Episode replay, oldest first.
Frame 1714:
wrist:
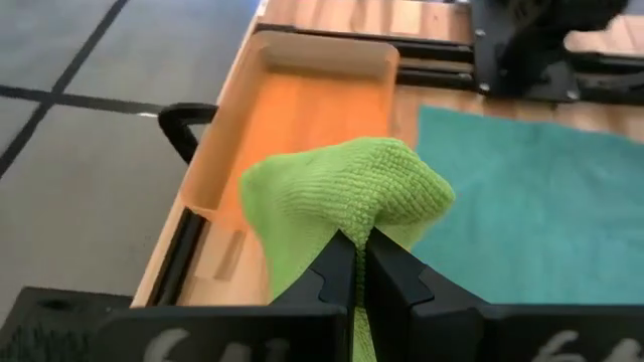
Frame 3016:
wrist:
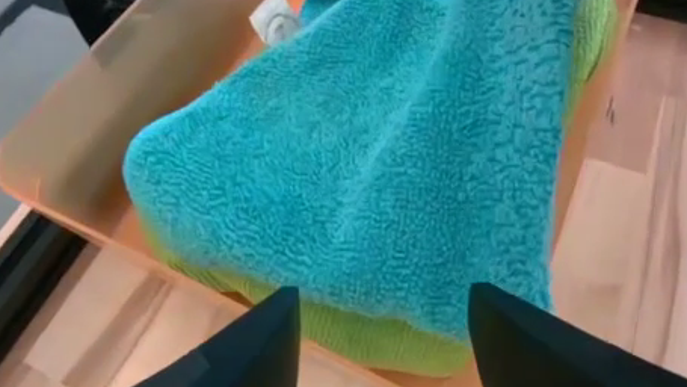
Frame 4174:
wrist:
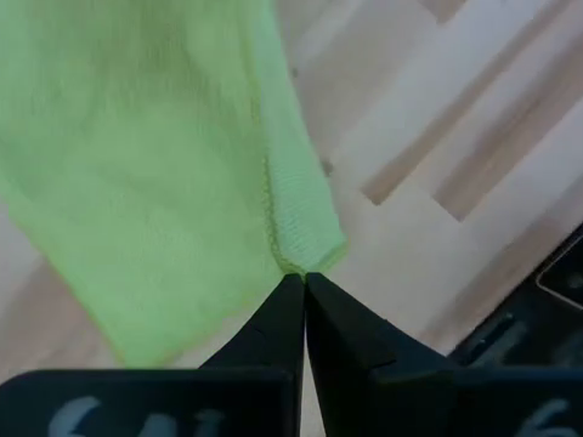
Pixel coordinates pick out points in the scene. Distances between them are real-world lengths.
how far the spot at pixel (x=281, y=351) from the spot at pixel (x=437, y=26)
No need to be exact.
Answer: 23 centimetres
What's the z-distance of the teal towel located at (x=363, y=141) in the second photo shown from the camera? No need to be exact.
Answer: 16 centimetres
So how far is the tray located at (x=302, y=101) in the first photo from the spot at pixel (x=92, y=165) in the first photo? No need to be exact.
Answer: 138 centimetres
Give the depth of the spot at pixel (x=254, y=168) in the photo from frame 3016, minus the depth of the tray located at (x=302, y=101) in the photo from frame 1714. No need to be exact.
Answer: -28 centimetres
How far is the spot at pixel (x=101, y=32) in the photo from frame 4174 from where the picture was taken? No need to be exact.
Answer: 22 centimetres
